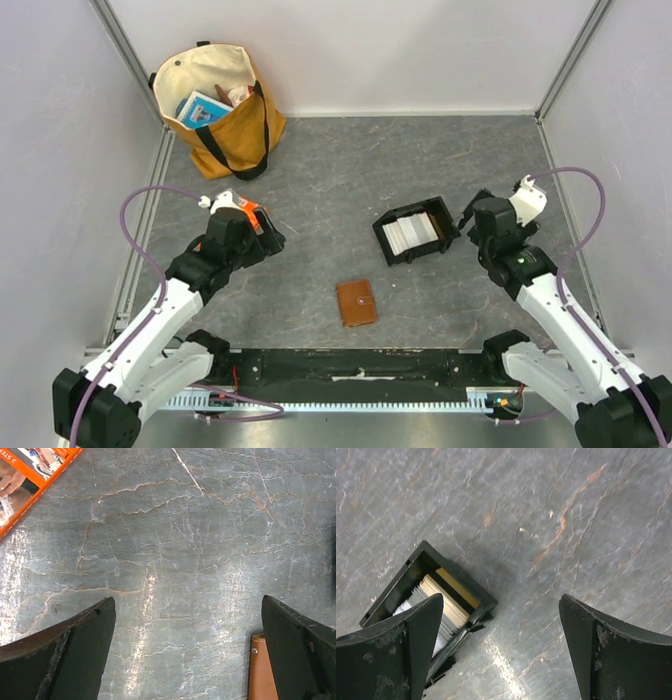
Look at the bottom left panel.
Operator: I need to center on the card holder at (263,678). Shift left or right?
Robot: Right
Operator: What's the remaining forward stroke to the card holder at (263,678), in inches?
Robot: 1in
